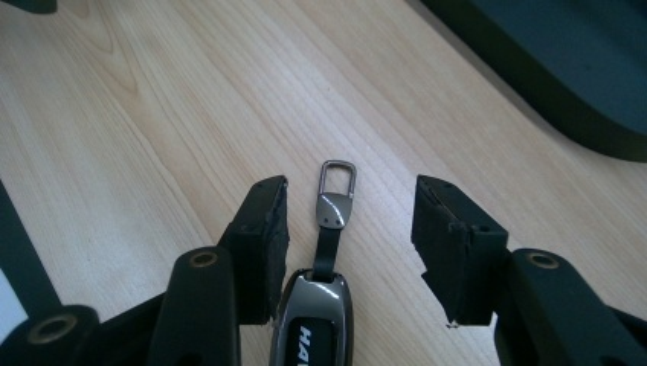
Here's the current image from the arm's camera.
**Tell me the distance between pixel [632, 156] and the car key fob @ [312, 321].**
Roughly 21.3cm.

